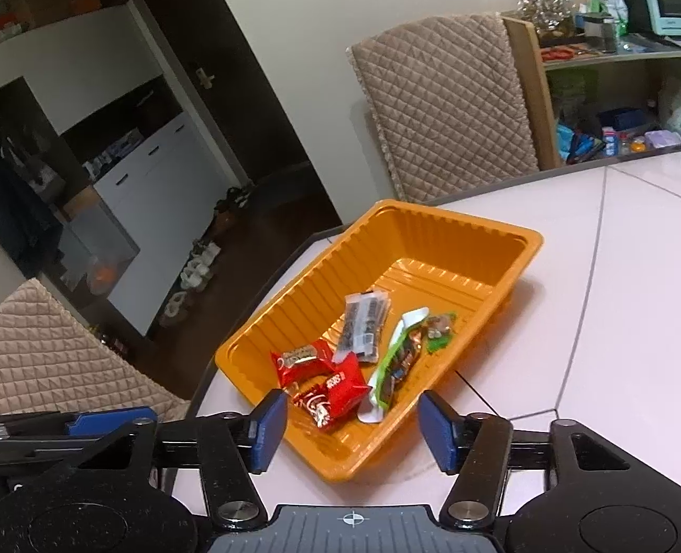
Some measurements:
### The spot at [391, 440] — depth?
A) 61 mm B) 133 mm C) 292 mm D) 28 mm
C

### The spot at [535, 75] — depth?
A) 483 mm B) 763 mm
B

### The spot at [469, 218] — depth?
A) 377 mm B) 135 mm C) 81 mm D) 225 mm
A

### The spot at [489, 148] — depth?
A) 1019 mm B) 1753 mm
A

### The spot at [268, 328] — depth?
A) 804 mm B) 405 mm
B

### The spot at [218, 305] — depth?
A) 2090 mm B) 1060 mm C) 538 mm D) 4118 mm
A

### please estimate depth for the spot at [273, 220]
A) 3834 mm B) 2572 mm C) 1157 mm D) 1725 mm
B

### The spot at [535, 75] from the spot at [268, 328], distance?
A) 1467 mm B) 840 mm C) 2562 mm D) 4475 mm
B

